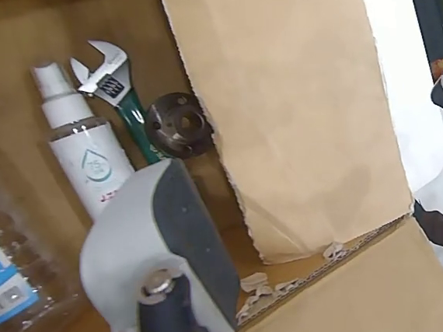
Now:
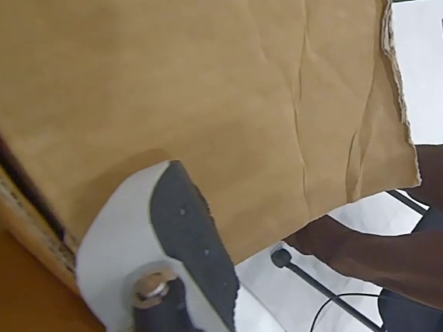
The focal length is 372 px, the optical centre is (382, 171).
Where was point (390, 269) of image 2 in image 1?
out of view
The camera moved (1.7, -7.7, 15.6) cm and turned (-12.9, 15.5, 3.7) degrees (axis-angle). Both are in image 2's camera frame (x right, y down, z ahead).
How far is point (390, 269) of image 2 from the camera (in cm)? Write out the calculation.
Match in image 1: out of view, so can't triangulate
Depth ≈ 82.0 cm
